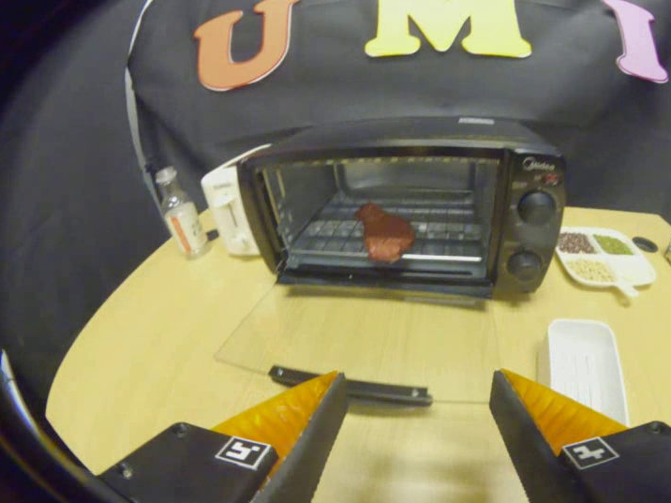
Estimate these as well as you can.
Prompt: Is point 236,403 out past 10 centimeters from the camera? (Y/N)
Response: Y

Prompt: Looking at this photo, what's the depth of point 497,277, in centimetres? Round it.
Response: ~30 centimeters

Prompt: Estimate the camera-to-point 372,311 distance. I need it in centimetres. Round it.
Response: ~35 centimeters

